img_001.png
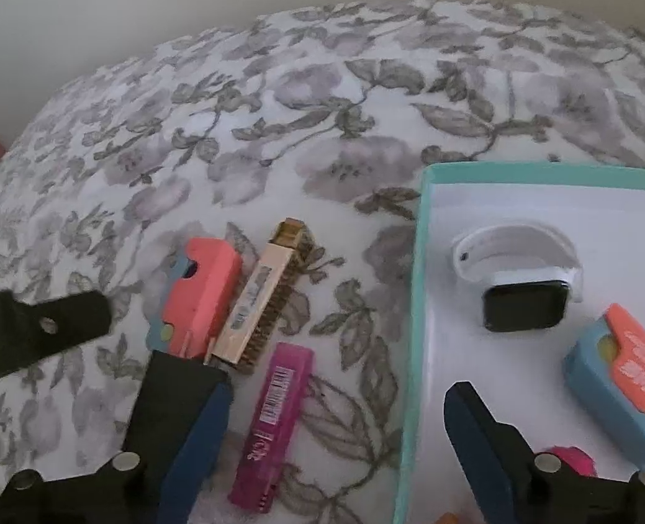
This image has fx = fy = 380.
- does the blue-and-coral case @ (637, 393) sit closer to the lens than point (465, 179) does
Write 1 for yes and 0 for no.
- 1
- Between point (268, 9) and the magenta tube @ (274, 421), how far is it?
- 518 mm
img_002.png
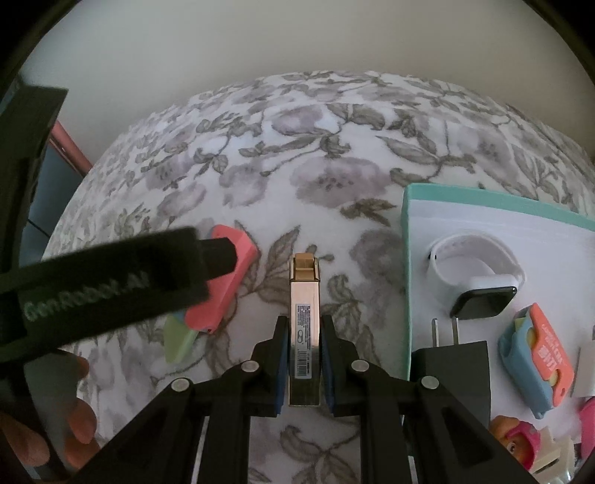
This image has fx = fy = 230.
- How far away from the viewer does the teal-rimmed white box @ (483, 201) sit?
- 111 mm
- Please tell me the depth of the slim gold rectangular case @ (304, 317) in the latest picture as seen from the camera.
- 112 mm
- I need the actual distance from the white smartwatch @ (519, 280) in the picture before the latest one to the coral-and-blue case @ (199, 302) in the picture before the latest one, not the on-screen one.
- 150 mm
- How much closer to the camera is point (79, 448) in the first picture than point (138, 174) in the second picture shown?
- 93 mm
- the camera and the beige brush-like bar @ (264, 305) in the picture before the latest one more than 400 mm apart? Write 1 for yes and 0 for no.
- 0
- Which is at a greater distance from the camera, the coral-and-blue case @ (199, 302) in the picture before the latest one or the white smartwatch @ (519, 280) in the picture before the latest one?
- the coral-and-blue case
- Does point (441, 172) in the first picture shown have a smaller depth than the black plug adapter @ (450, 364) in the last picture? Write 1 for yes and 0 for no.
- 0
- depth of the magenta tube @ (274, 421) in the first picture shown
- 157 mm
